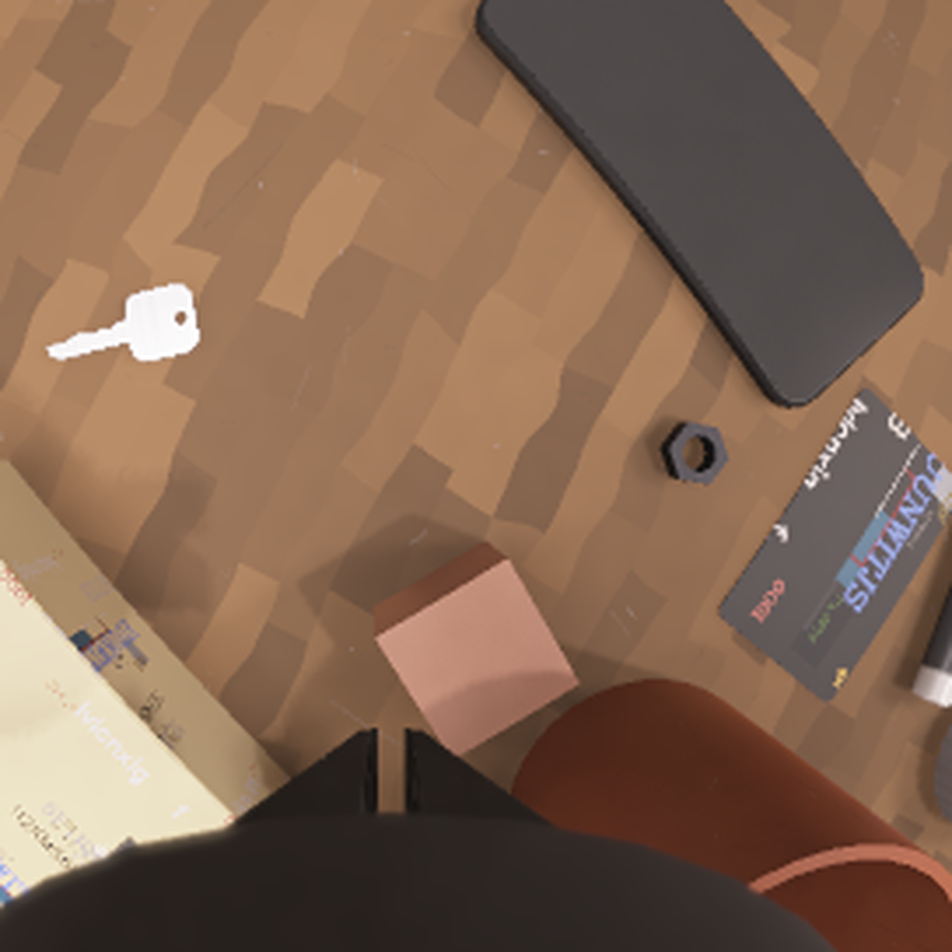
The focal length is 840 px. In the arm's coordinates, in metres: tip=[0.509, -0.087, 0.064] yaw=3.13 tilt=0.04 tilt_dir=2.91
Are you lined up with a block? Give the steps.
Block: pixel (470, 649)
Where the gripper would land: (380, 646)
Offset right in the picture ~ 0.021 m
Offset up in the picture ~ 0.008 m
Picture right, in the arm's axes = (cos(yaw), sin(yaw)) = (cos(3.13), sin(3.13)) = (-1.000, 0.012)
Picture up, in the arm's axes = (-sin(yaw), cos(yaw)) = (-0.012, -1.000)
Move = offset right * picture right + offset up * picture up = 0.021 * (-1.000, 0.012) + 0.008 * (-0.012, -1.000) = (-0.021, -0.008) m
Goal = tip + move = (0.509, -0.087) + (-0.021, -0.008) = (0.488, -0.095) m
Length of the move = sqrt((-0.021)**2 + (-0.008)**2) = 0.022 m
Lined up (within 0.02 m)? 0.022 >= 0.02, so no
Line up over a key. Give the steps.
Key: pixel (145, 327)
Where the gripper would land: (380, 646)
Offset right in the picture ~ -0.063 m
Offset up in the picture ~ 0.088 m
Picture right, in the arm's axes = (cos(yaw), sin(yaw)) = (cos(3.13), sin(3.13)) = (-1.000, 0.012)
Picture up, in the arm's axes = (-sin(yaw), cos(yaw)) = (-0.012, -1.000)
Move = offset right * picture right + offset up * picture up = -0.063 * (-1.000, 0.012) + 0.088 * (-0.012, -1.000) = (0.062, -0.089) m
Goal = tip + move = (0.509, -0.087) + (0.062, -0.089) = (0.571, -0.176) m
Length of the move = sqrt(0.062**2 + (-0.089)**2) = 0.108 m
Lined up to begin with (within 0.02 m)? 0.108 >= 0.02, so no
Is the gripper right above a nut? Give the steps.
Nut: pixel (708, 442)
Where the gripper would land: (380, 646)
Offset right in the picture ~ 0.092 m
Offset up in the picture ~ 0.057 m
Picture right, in the arm's axes = (cos(yaw), sin(yaw)) = (cos(3.13), sin(3.13)) = (-1.000, 0.012)
Picture up, in the arm's axes = (-sin(yaw), cos(yaw)) = (-0.012, -1.000)
Move = offset right * picture right + offset up * picture up = 0.092 * (-1.000, 0.012) + 0.057 * (-0.012, -1.000) = (-0.093, -0.056) m
Goal = tip + move = (0.509, -0.087) + (-0.093, -0.056) = (0.416, -0.143) m
Length of the move = sqrt((-0.093)**2 + (-0.056)**2) = 0.109 m
Lined up (within 0.02 m)? 0.109 >= 0.02, so no
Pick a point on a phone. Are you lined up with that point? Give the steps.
Phone: pixel (708, 152)
Where the gripper would land: (380, 646)
Offset right in the picture ~ 0.093 m
Offset up in the picture ~ 0.141 m
Picture right, in the arm's axes = (cos(yaw), sin(yaw)) = (cos(3.13), sin(3.13)) = (-1.000, 0.012)
Picture up, in the arm's axes = (-sin(yaw), cos(yaw)) = (-0.012, -1.000)
Move = offset right * picture right + offset up * picture up = 0.093 * (-1.000, 0.012) + 0.141 * (-0.012, -1.000) = (-0.095, -0.140) m
Goal = tip + move = (0.509, -0.087) + (-0.095, -0.140) = (0.414, -0.227) m
Length of the move = sqrt((-0.095)**2 + (-0.140)**2) = 0.169 m
Lined up (within 0.02 m)? 0.169 >= 0.02, so no
